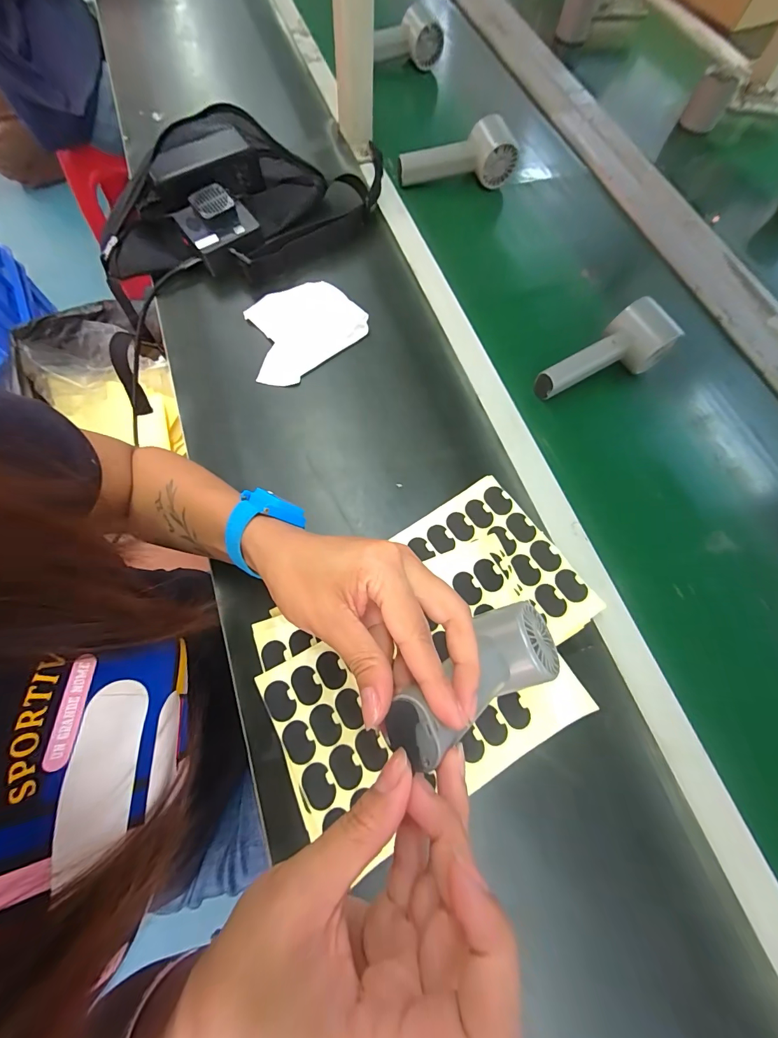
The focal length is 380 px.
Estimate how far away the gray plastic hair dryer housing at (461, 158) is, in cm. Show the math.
Opposite edges: (402, 186), (513, 136)
Physical span ≈ 16.7 cm
Span in pixels = √((513 - 402)² + (186 - 136)²) = 122 px
Distance from the camera = focal length × physical span / span in pixels = 380 × 16.7 / 122 = 52.0 cm
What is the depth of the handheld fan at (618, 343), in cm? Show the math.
Opposite edges: (542, 400), (662, 308)
Physical span ≈ 16.0 cm
Span in pixels = √((662 - 542)² + (400 - 308)²) = 151 px
Distance from the camera = focal length × physical span / span in pixels = 380 × 16.0 / 151 = 40.3 cm
